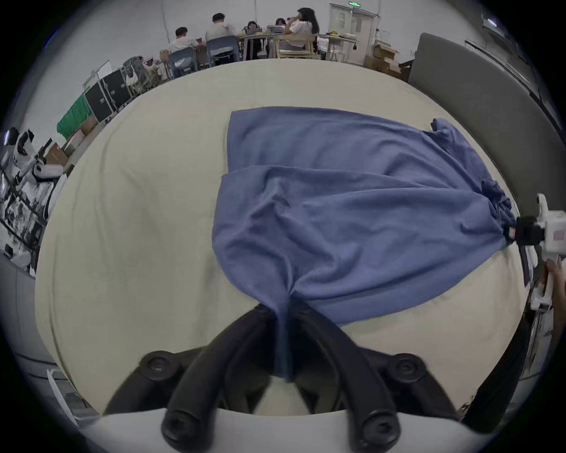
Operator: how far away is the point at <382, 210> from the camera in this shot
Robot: 160 millimetres
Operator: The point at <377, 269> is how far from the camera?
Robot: 143 millimetres
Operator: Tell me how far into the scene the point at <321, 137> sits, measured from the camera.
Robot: 181 millimetres
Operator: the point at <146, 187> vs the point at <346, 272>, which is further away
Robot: the point at <146, 187>
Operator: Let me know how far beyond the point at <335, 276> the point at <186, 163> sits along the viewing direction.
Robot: 67 millimetres
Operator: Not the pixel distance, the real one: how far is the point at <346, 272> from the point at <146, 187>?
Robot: 285 millimetres
